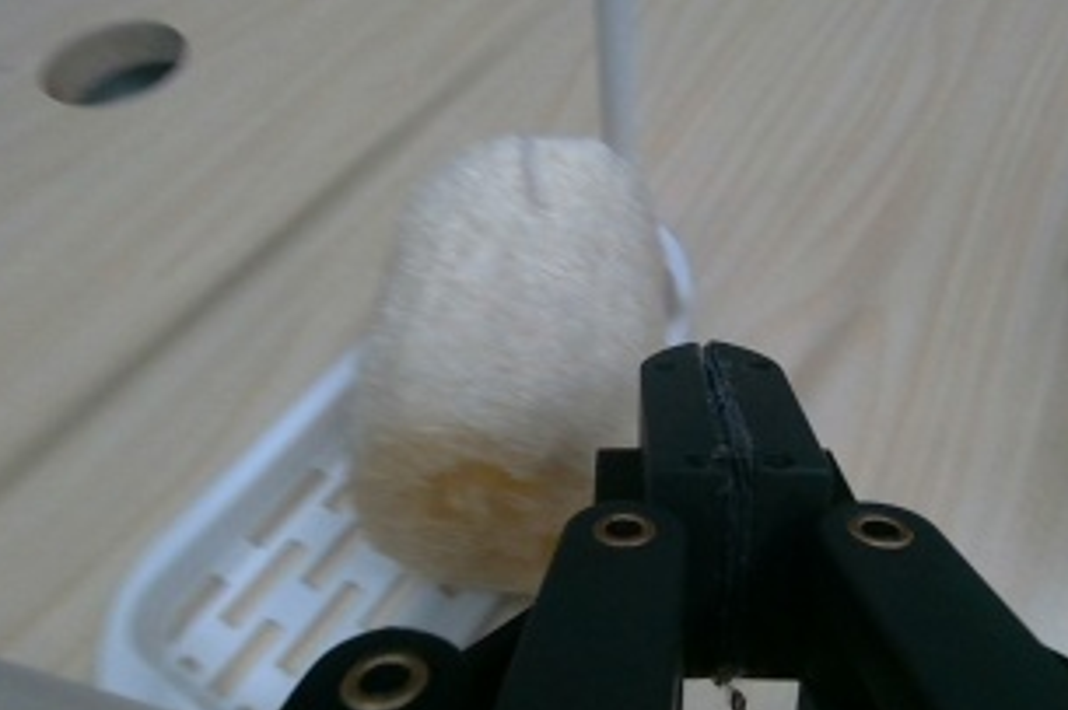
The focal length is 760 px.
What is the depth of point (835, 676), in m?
0.07
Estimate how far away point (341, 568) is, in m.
0.18
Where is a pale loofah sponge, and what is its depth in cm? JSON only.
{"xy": [519, 316], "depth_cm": 14.0}
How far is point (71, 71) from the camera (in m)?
0.29
